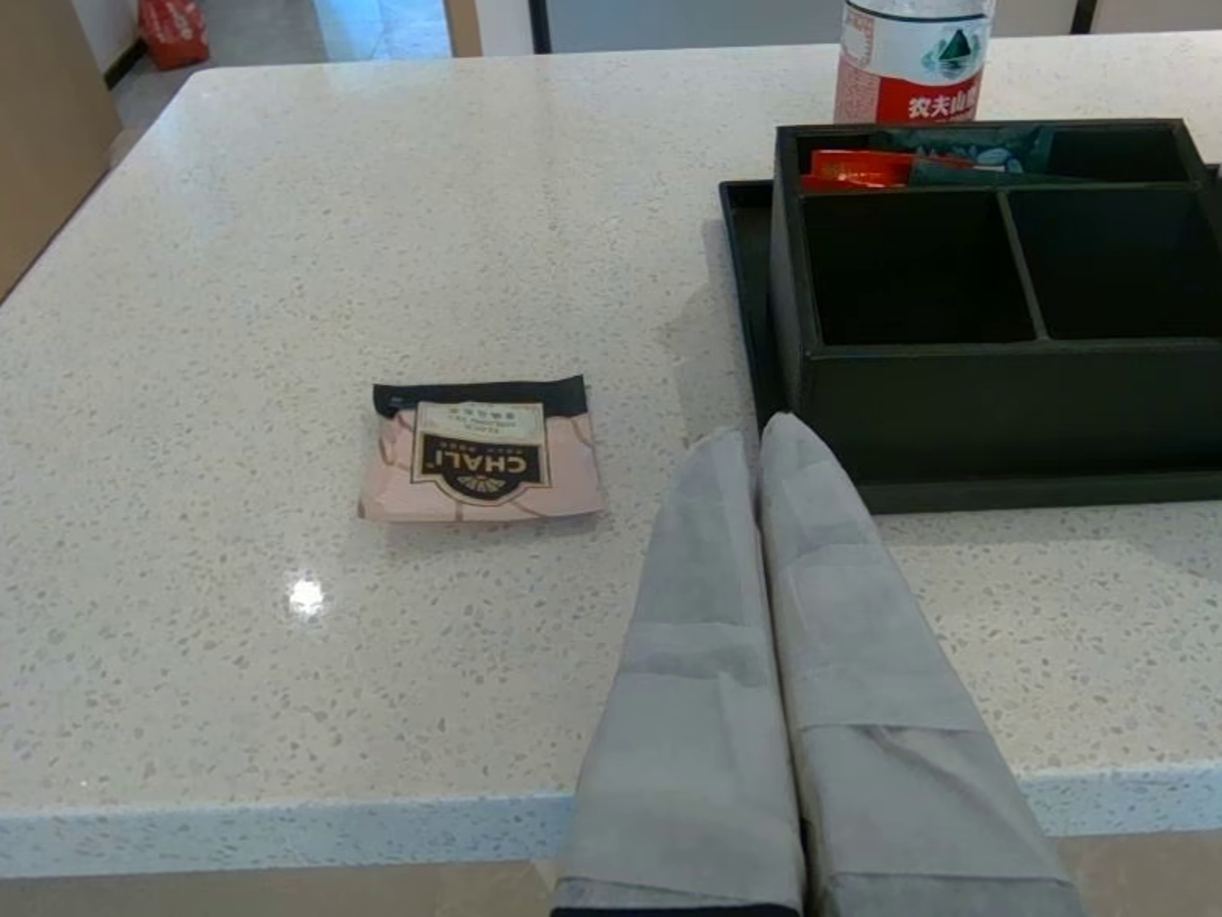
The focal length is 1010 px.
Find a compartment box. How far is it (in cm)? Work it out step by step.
Location: (1021, 331)
Edges: (1022, 179), (1027, 470)
Apparent span = √((1027 - 1022)² + (470 - 179)²) = 291 px
Real span ≈ 11.3 cm
Depth = focal length × real span / apparent span = 1010 × 11.3 / 291 = 39.2 cm
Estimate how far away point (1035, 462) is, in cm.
37.0
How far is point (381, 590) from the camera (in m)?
0.356
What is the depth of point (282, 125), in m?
0.656
